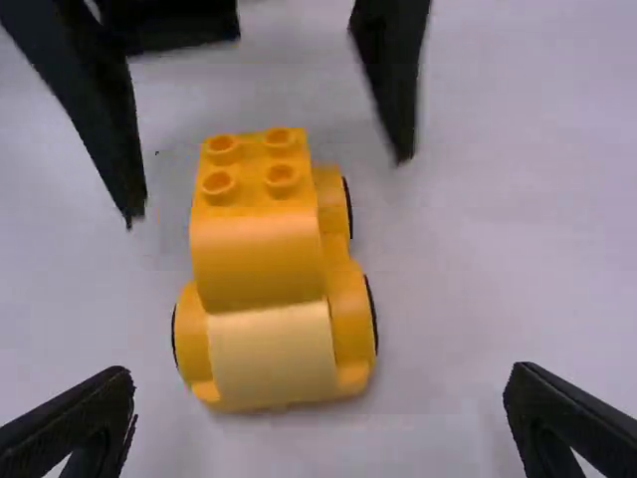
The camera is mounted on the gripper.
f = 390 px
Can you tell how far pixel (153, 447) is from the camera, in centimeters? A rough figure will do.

Roughly 12 cm from the viewpoint.

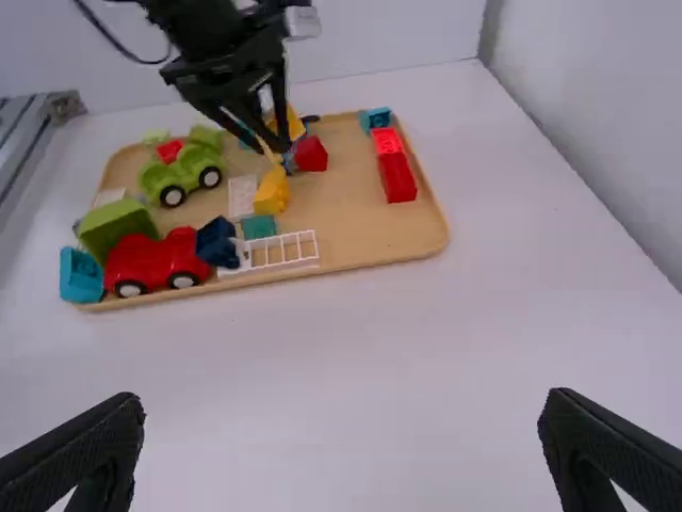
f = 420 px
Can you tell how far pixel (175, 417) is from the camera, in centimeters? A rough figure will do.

Roughly 32 cm from the viewpoint.

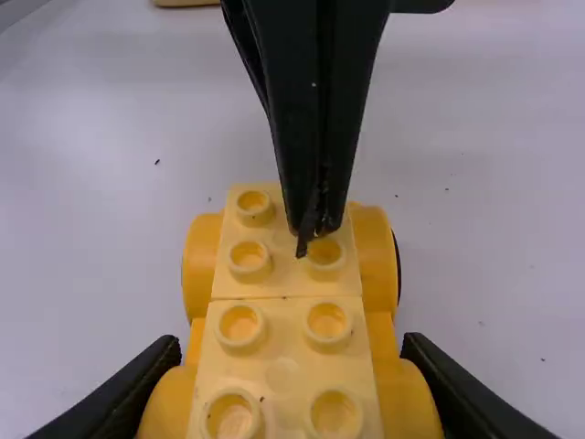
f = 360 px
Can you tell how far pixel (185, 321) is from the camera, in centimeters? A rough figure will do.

Roughly 12 cm from the viewpoint.

